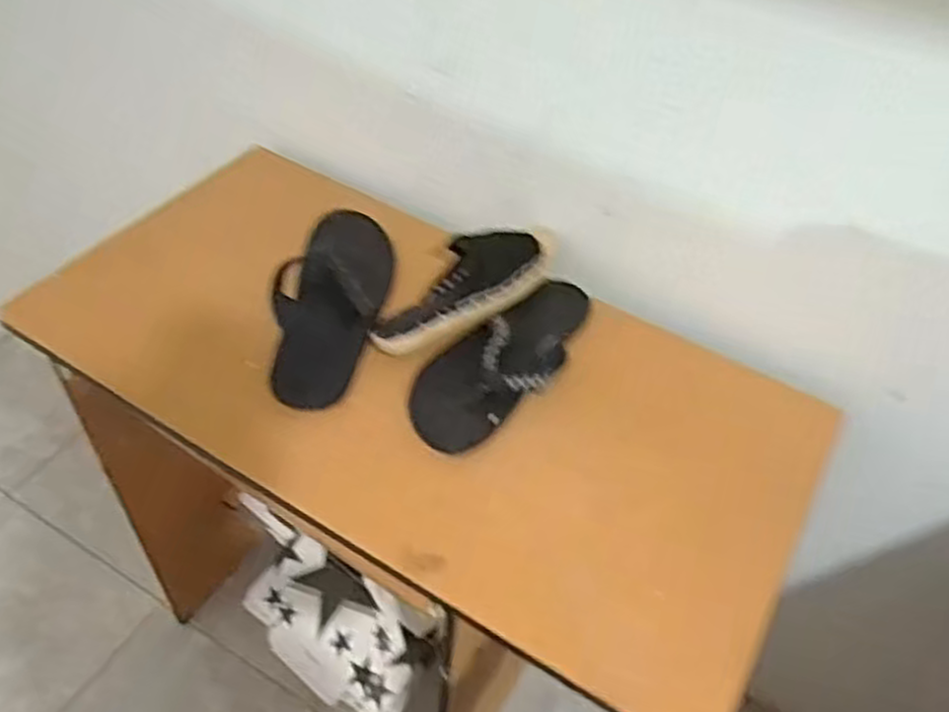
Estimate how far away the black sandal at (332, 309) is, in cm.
85.4
